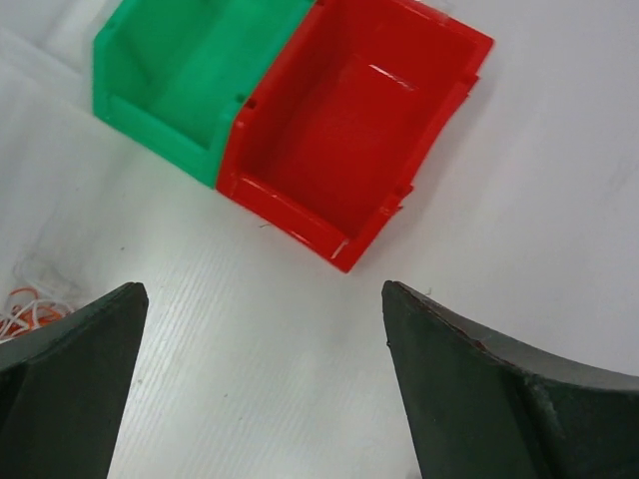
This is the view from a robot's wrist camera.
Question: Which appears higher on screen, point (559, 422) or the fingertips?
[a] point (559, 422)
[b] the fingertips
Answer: [b] the fingertips

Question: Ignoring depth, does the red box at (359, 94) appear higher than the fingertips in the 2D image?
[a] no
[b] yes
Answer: [b] yes

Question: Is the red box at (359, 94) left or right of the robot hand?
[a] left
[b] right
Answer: [b] right

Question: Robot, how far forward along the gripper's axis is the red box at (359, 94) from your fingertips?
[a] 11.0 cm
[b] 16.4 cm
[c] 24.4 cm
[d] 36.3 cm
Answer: [c] 24.4 cm

